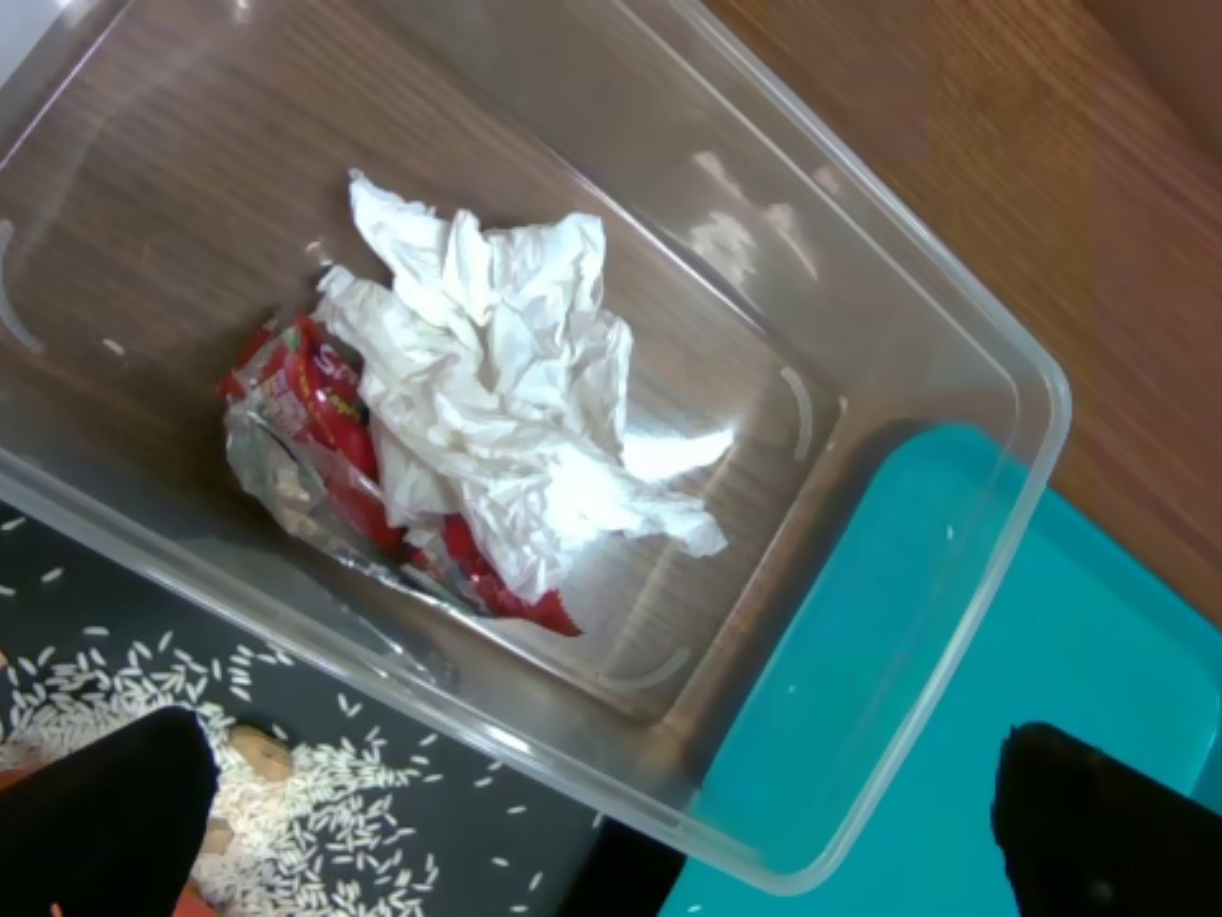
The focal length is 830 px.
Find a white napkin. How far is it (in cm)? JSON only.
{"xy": [492, 345], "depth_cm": 26.7}
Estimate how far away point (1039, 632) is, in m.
0.408
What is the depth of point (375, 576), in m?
0.283
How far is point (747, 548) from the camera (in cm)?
34.6
